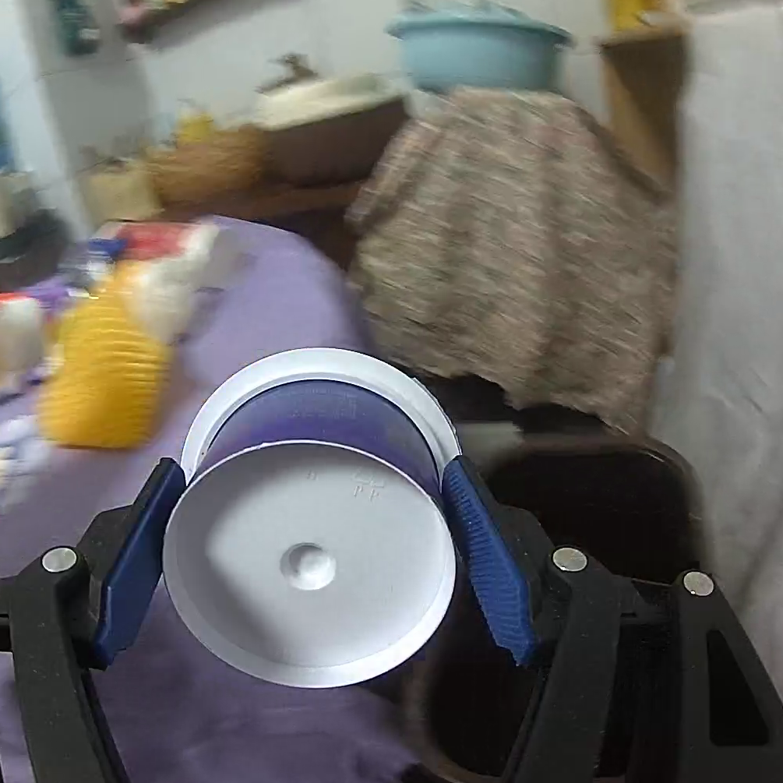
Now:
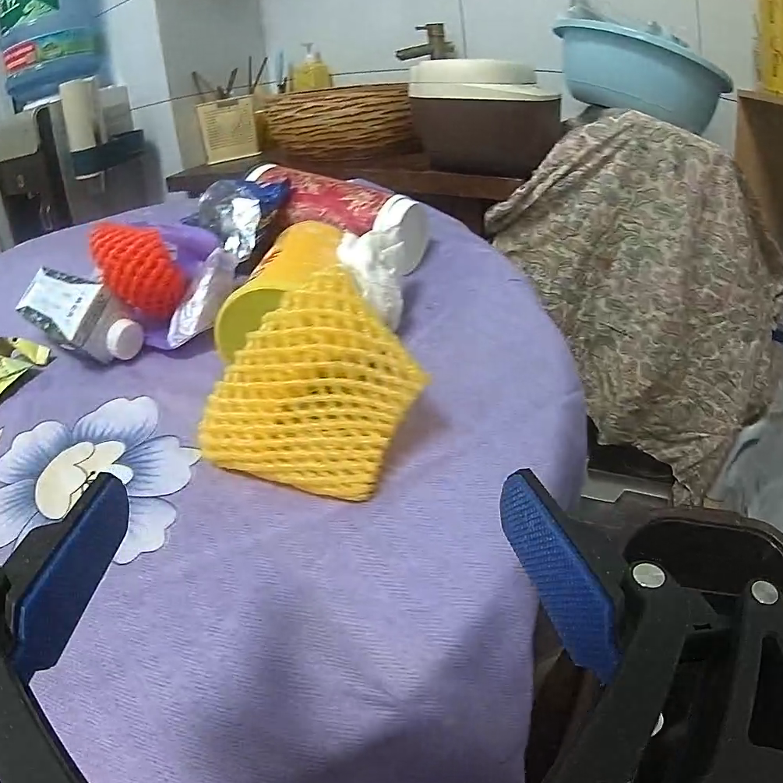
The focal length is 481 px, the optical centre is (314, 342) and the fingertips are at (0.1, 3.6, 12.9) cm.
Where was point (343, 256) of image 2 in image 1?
[141, 282]
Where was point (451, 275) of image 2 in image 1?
[257, 279]
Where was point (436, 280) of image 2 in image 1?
[244, 285]
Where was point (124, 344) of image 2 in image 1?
[12, 381]
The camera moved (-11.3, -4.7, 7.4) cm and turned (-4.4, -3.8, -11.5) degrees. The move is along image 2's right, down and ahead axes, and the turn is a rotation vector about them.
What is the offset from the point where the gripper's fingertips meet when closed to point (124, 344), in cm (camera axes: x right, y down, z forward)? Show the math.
In image 1: (12, 381)
Lens distortion: too large to triangulate
Estimated depth ≈ 31.1 cm
Right of the camera ≈ -13.0 cm
Down from the camera ≈ 0.2 cm
Offset = (right, down, depth) − fingertips = (-13.0, 0.2, 31.1) − (0.1, 3.6, 12.9) = (-13.1, -3.4, 18.2) cm
Would the fingertips close on that exact spot? no
